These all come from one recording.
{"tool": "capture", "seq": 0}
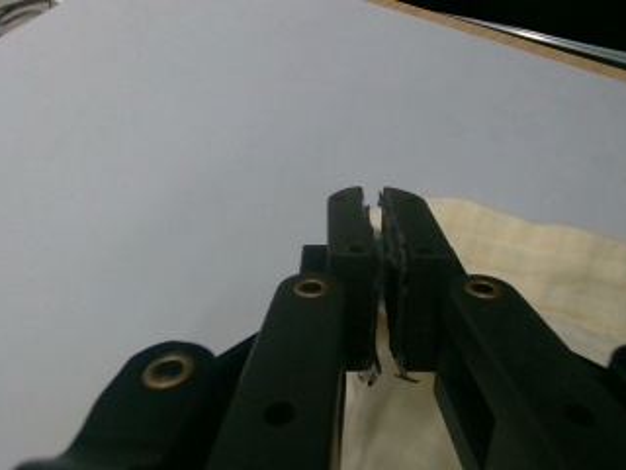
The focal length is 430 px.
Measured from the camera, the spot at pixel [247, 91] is 217 mm away.
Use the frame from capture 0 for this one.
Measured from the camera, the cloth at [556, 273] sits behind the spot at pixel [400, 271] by 49 mm.
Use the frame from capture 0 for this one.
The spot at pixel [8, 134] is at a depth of 218 mm.
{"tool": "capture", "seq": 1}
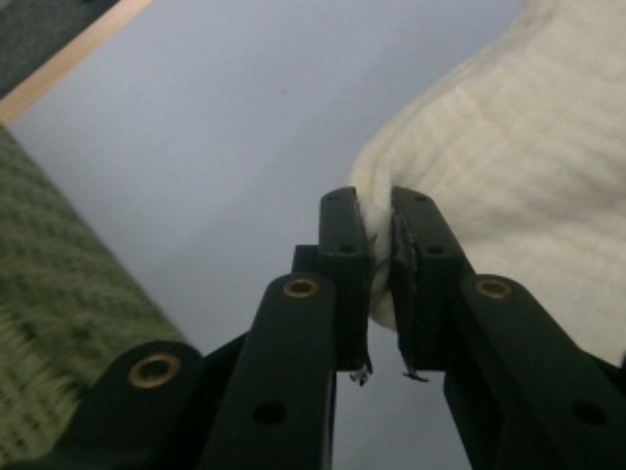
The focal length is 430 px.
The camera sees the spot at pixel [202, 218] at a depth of 261 mm.
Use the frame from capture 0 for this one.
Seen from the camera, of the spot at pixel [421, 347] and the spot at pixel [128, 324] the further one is the spot at pixel [128, 324].
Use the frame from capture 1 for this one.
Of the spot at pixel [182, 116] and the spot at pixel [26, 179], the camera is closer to the spot at pixel [26, 179].
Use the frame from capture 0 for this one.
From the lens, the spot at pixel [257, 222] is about 171 mm away.
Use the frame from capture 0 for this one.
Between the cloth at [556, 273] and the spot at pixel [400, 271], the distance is 79 mm.
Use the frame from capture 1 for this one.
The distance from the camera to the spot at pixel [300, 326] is 68 mm.
